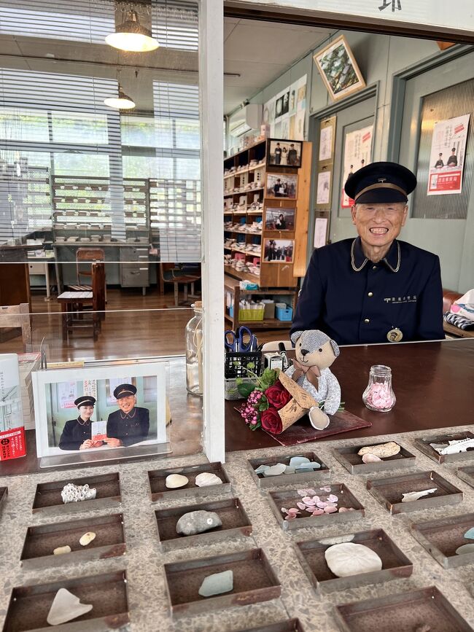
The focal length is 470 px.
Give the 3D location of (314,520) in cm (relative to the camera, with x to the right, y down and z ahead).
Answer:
(12, 33, 75)

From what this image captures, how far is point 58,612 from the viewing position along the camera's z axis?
59cm

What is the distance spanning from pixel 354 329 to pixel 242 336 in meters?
0.90

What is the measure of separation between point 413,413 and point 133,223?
0.84 metres

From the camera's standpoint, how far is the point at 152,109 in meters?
0.89

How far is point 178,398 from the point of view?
49.8 inches

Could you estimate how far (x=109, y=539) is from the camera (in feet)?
2.36

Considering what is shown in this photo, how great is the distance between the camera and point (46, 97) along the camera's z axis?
2.79 feet

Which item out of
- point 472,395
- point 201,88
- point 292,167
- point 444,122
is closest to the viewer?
point 201,88

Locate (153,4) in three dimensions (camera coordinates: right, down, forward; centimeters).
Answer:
(-15, -56, 86)

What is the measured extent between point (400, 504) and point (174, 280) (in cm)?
105

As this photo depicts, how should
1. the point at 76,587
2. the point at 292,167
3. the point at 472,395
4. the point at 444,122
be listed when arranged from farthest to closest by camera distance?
the point at 292,167, the point at 444,122, the point at 472,395, the point at 76,587

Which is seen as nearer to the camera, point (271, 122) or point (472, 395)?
point (472, 395)

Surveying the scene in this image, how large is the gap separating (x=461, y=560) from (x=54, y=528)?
61 centimetres

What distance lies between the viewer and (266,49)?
5.71 meters

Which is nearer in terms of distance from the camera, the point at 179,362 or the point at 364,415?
the point at 364,415

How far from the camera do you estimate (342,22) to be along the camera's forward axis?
3.72 ft

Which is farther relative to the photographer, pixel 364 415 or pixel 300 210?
pixel 300 210

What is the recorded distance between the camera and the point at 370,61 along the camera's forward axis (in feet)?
14.2

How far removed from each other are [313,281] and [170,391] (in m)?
1.05

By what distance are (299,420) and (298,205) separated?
4.39m

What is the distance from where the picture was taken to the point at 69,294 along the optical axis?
12.1 feet

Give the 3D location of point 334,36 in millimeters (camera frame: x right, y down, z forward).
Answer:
(1028, -2948, 4996)
